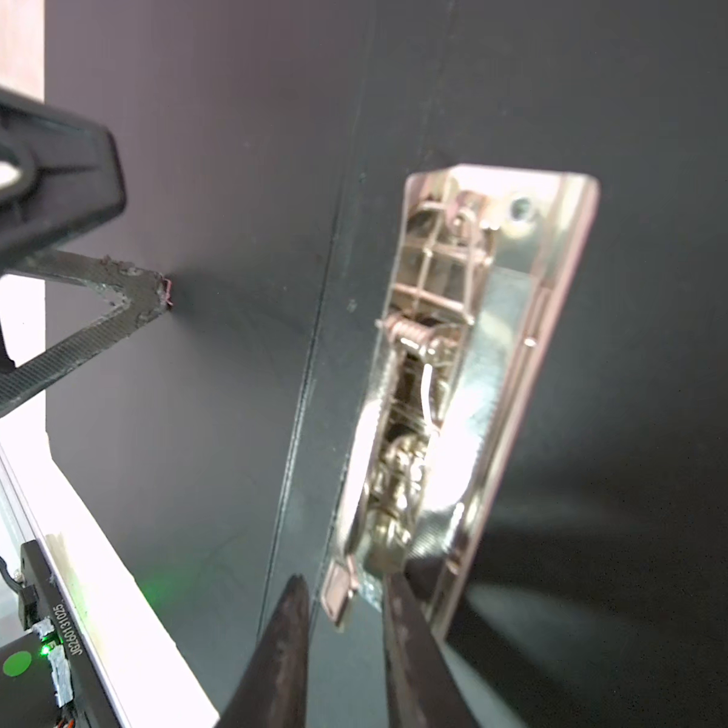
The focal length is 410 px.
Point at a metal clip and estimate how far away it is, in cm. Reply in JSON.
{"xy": [495, 225], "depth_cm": 7.6}
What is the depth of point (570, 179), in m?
0.067
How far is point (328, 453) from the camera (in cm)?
11.2
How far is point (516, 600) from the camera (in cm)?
8.3
